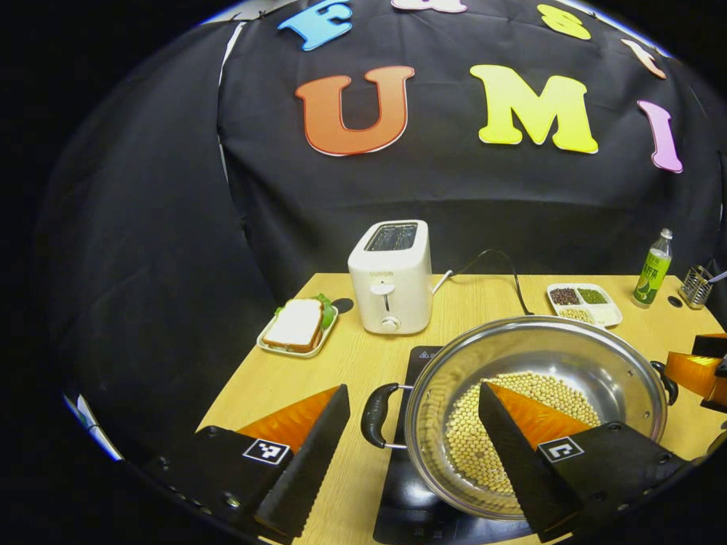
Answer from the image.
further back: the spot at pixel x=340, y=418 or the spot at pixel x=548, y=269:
the spot at pixel x=548, y=269
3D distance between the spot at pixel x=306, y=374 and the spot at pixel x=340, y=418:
10.7in
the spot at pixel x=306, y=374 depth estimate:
14.5in
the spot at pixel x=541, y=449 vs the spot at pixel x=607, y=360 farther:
the spot at pixel x=607, y=360
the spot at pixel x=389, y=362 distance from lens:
14.3in
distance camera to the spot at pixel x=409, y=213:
23.6in
